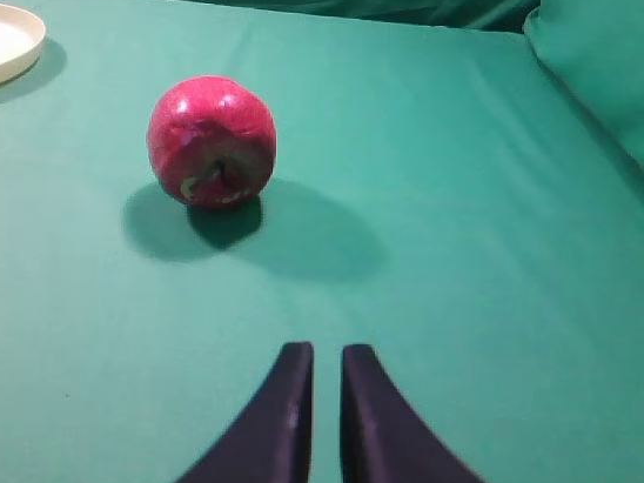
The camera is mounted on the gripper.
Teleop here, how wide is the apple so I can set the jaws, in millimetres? 75 millimetres
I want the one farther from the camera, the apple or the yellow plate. the yellow plate
